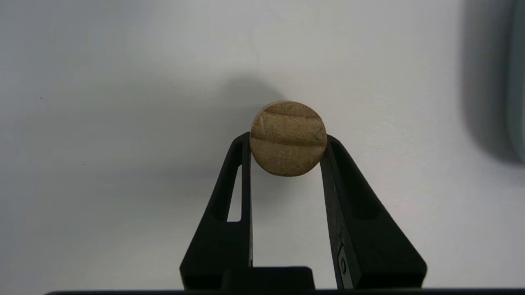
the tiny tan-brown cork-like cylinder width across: 1.3 in
